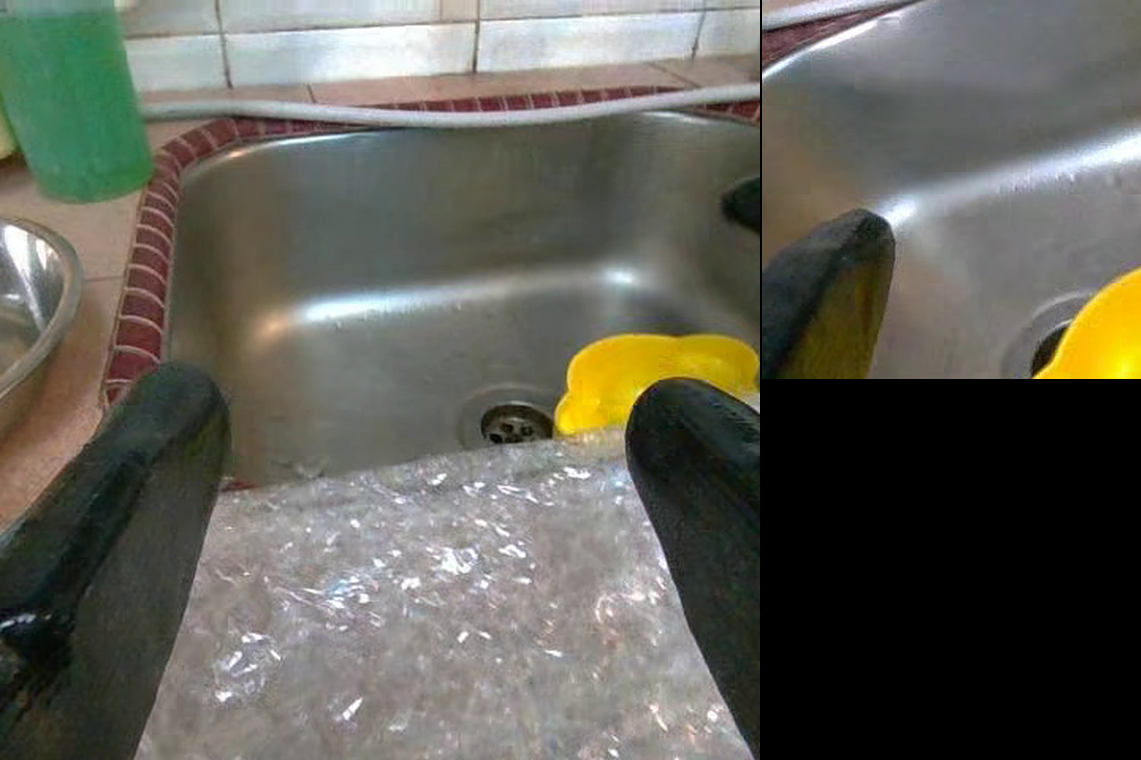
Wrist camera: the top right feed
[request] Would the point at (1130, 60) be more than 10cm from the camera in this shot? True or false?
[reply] true
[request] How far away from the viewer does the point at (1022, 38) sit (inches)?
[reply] about 12.1in
